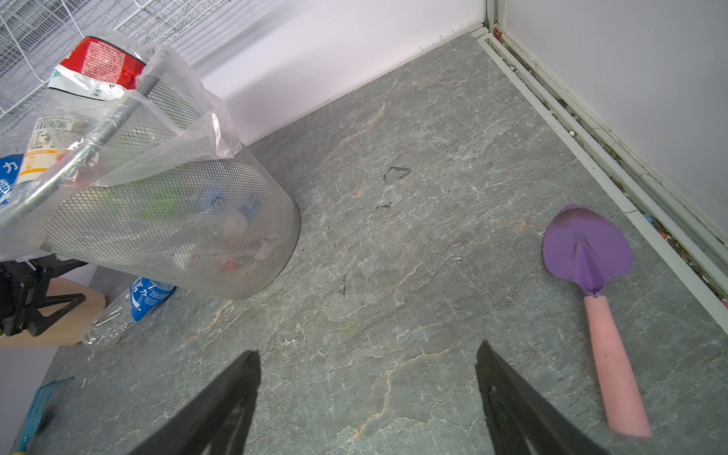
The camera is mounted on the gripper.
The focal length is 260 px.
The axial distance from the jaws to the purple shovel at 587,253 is 15 centimeters.
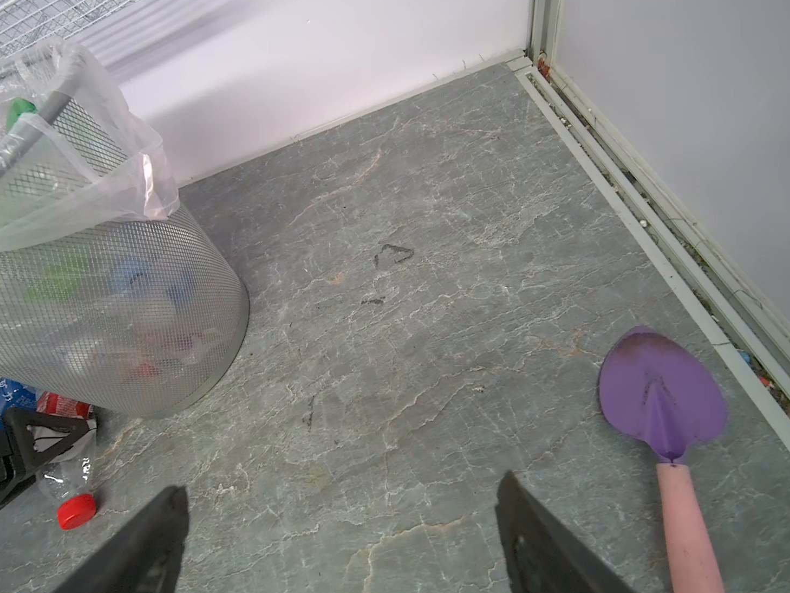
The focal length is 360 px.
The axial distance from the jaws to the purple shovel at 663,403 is 14 centimeters.
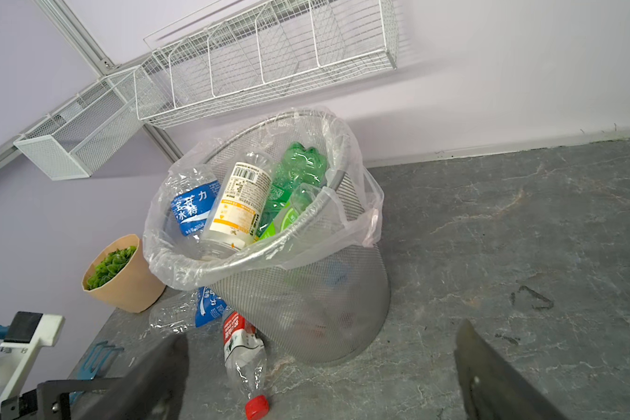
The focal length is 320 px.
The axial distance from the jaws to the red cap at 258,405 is 20 centimeters.
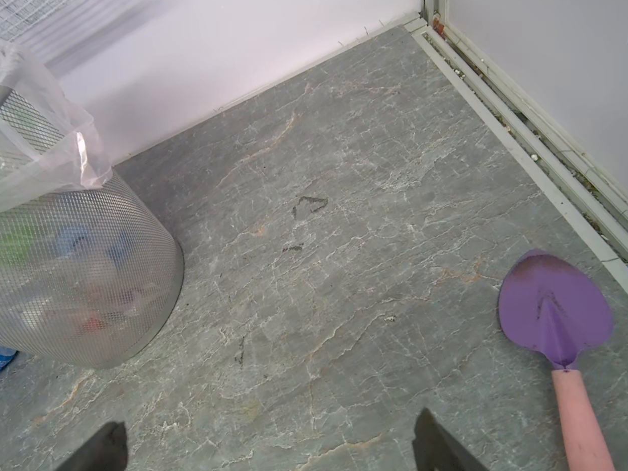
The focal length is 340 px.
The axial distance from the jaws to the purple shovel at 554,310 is 16 centimeters.
